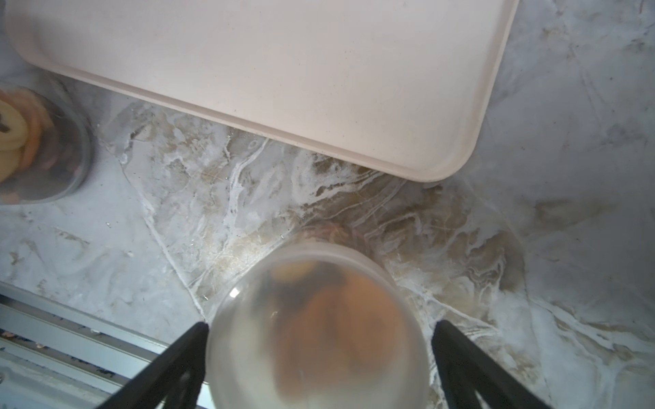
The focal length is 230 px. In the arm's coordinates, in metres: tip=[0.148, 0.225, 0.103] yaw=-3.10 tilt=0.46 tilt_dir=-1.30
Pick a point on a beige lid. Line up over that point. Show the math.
Beige lid: at (362, 81)
Spot straight below the gripper: (336, 268)
Gap right in the picture ≈ 0.020 m
Gap up in the picture ≈ 0.135 m
Picture right, in the arm's axes = (cos(yaw), sin(yaw)) = (cos(-3.10), sin(-3.10)) = (-0.999, -0.042)
Picture up, in the arm's axes = (-sin(yaw), cos(yaw)) = (0.042, -0.999)
Move = gap right × picture right + gap up × picture up = 0.020 × (-0.999, -0.042) + 0.135 × (0.042, -0.999) = (-0.014, -0.136) m
Target = tip + move = (0.148, 0.225) + (-0.014, -0.136) = (0.134, 0.089) m
Distance to move = √((-0.014)² + (-0.136)²) = 0.137 m
Already lined up (within 0.02 m)? 0.137 ≥ 0.02, so no
